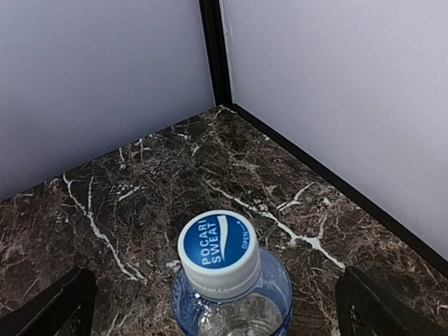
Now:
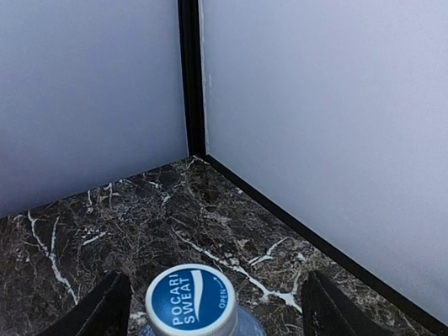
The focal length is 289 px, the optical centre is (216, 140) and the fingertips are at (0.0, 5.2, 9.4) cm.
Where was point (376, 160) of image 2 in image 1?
[398, 107]
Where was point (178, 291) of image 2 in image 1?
[206, 235]
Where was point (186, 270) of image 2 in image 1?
[213, 216]
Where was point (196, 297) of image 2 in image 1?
[221, 239]
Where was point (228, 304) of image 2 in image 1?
[250, 245]
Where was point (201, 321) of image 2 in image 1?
[226, 260]
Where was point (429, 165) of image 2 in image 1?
out of view
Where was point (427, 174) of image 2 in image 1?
out of view
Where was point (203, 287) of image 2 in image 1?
[228, 230]
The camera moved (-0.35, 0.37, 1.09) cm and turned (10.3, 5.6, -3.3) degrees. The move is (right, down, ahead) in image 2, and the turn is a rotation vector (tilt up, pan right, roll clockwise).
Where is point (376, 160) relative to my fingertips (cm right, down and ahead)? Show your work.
Same point in image 1: (398, 107)
Lens distortion: too large to triangulate
Estimated depth ≈ 28.5 cm
Right of the camera ≈ 17.6 cm
Down from the camera ≈ 2.2 cm
From the fingertips = (right, down, depth) - fingertips = (17.6, 2.2, 28.5) - (0.0, 5.2, 9.4) = (17.6, -3.0, 19.1) cm
Would closing now pinch that exact spot? no
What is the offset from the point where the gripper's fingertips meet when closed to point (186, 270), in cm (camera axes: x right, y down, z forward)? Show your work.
Same point in image 1: (213, 216)
Lens distortion: too large to triangulate
Estimated depth ≈ 9.2 cm
Right of the camera ≈ -1.0 cm
Down from the camera ≈ 4.5 cm
From the fingertips = (right, down, depth) - fingertips = (-1.0, 4.5, 9.2) - (0.0, 5.2, 9.4) = (-1.0, -0.7, -0.2) cm
Would closing now pinch that exact spot? yes
